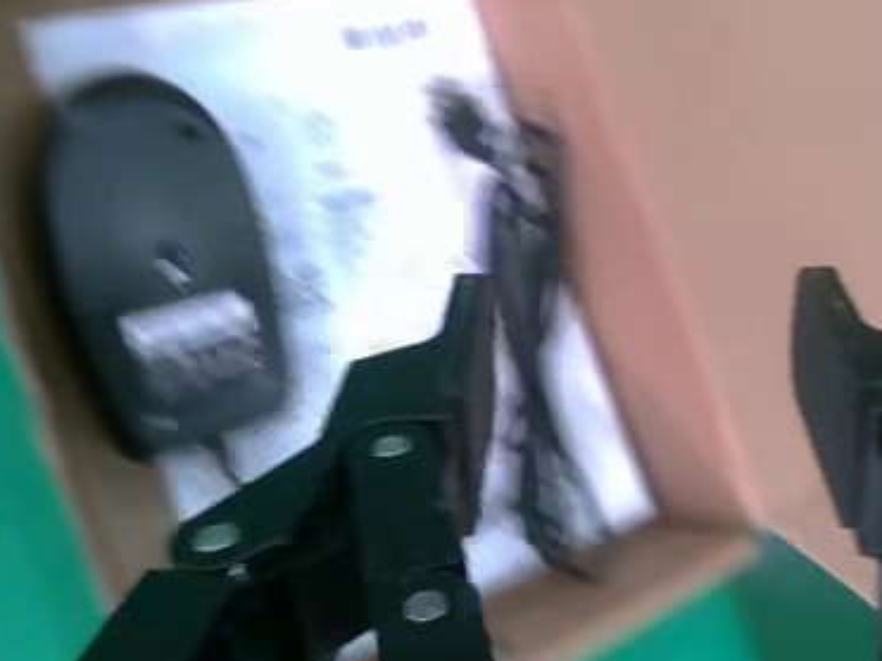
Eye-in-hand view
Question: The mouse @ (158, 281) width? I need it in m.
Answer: 0.054 m.

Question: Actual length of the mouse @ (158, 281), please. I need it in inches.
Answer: 4.1 in.

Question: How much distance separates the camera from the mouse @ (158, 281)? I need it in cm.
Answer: 27.5 cm.

